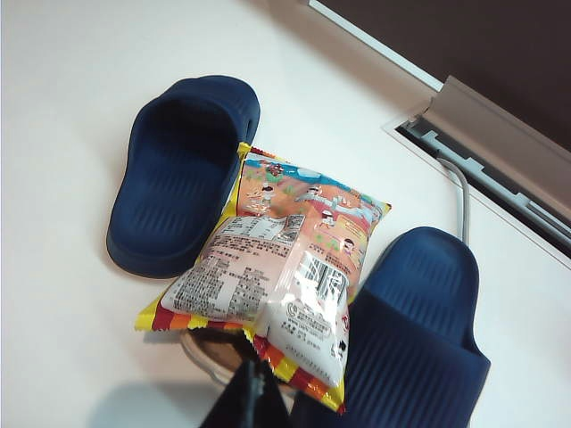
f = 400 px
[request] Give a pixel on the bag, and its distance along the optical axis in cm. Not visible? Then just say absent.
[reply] column 277, row 275, 25.5 centimeters
